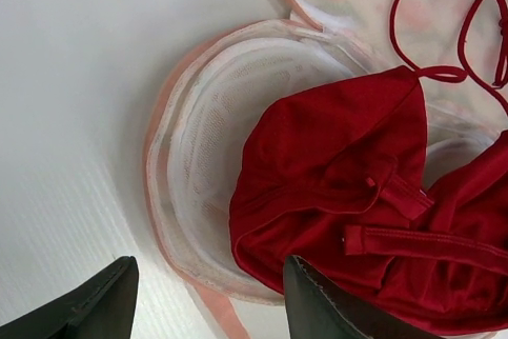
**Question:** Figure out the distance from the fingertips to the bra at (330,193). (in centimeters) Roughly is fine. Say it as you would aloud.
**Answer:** eleven centimetres

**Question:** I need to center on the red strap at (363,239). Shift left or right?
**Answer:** right

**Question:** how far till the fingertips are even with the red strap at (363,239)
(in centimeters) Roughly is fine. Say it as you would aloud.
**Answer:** seven centimetres

